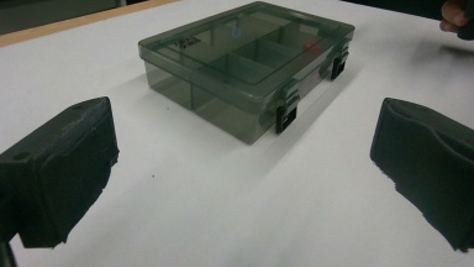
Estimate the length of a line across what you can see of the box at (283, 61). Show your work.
Real size ≈ 19.8 cm
Edges: (171, 99), (351, 39)
Size in pixels = √((351 − 171)² + (99 − 39)²) = 190 px
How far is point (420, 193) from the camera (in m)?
0.07
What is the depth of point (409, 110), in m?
0.08
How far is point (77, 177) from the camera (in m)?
0.07
